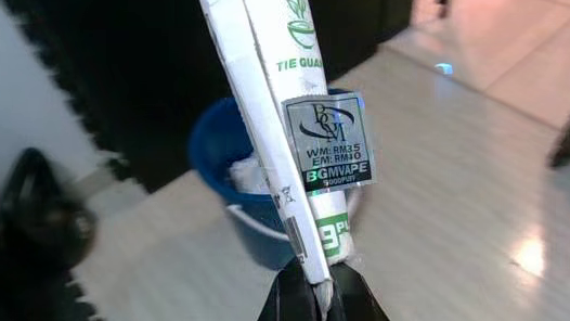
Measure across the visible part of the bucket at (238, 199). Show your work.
True size ≈ 31.2 cm
Edge pixels: (205, 111), (264, 266)
Size in pixels = sqrt((264 - 205)^2 + (266 - 111)^2) = 166 px
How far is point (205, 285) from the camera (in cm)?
87.5
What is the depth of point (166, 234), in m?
0.954
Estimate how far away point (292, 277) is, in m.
0.092
